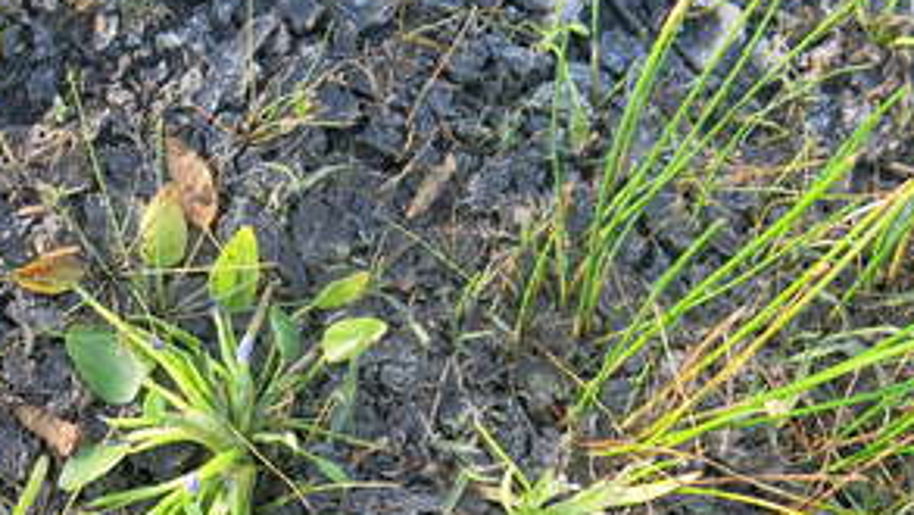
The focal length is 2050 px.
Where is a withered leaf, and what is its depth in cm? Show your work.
Pixel: (191, 185)
Opposite edges: (170, 135), (210, 226)
Span in the image = sqrt((210 - 170)**2 + (226 - 135)**2) = 99 px
True span ~ 3.4 cm
Depth = focal length * true span / span in the image = 2050 * 3.4 / 99 = 70.4 cm
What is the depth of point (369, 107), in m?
0.73
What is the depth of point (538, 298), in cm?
70.6
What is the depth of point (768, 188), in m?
0.71
